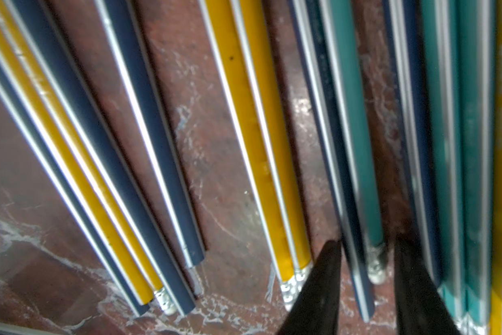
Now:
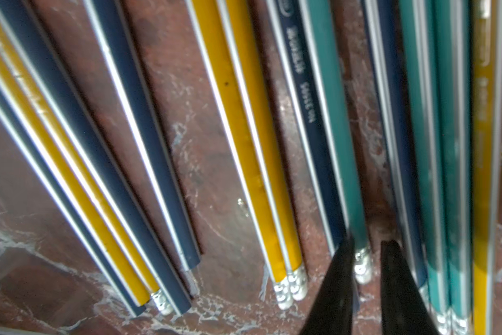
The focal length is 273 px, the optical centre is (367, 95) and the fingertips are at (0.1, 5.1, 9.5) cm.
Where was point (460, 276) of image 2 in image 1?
[479, 278]
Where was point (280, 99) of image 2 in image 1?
[289, 78]
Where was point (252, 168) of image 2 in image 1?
[258, 154]
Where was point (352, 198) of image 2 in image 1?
[366, 188]
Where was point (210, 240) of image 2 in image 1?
[215, 235]
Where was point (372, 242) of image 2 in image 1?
[387, 238]
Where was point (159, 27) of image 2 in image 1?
[163, 0]
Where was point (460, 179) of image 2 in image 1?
[482, 165]
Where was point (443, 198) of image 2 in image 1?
[462, 188]
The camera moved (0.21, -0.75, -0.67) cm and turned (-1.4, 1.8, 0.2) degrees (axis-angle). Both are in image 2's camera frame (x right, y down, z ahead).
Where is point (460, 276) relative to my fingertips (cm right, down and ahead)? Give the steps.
In image 1: (479, 278)
Lens distortion: small
Without the rotation = (479, 278) rotated by (1.4, -1.8, -0.2) degrees = (468, 266)
Parallax in y = 266 - 276 = -10 px
Pixels from centre = 266 - 95 = 171 px
Depth = (focal length · move down - pixels from centre · move ahead) / parallax = (273 · (-0.75) - 171 · (-0.67)) / (-10) = (-204.75 - (-114.57)) / (-10) = -90.18 / (-10) = 9.0 cm
Right of the camera ≈ 3.1 cm
Down from the camera ≈ 5.6 cm
Offset = (right, down, depth) - fingertips = (3.1, 5.6, 9.0) - (0.1, 5.1, 9.5) = (3.0, 0.5, -0.5) cm
Between the fingers? maybe
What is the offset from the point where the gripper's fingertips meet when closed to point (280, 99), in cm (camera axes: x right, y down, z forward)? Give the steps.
In image 1: (289, 78)
Lens distortion: small
Without the rotation = (289, 78) rotated by (1.4, -1.8, -0.2) degrees = (279, 71)
Parallax in y = 71 - 99 = -28 px
Pixels from centre = 71 - 95 = -24 px
Depth = (focal length · move down - pixels from centre · move ahead) / parallax = (273 · (-0.75) - (-24) · (-0.67)) / (-28) = (-204.75 - 16.08) / (-28) = -220.83 / (-28) = 7.9 cm
Right of the camera = (x - centre x) · depth / focal length = (280 - 367) · 7.9 / 273 = -2.5 cm
Down from the camera = (y - centre y) · depth / focal length = (99 - 95) · 7.9 / 273 = 0.1 cm
Offset = (right, down, depth) - fingertips = (-2.5, 0.1, 7.9) - (0.1, 5.1, 9.5) = (-2.6, -5.0, -1.6) cm
Between the fingers? no
